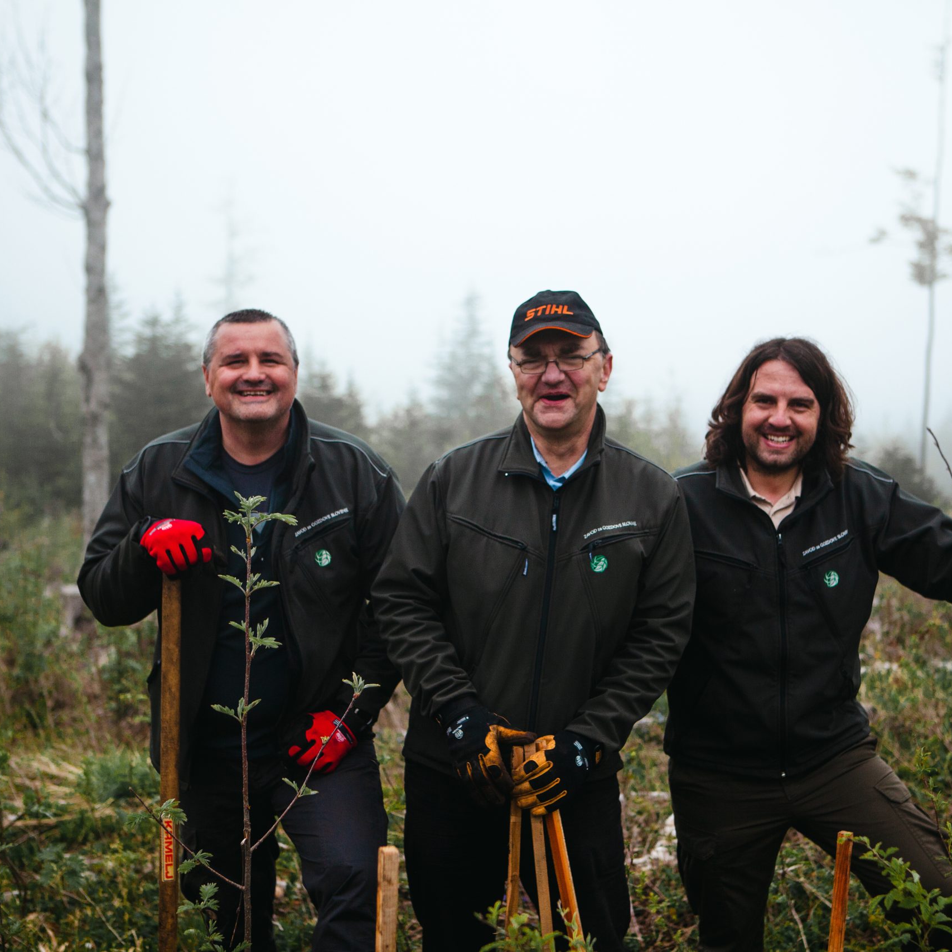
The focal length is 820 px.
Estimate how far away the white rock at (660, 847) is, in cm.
385.5
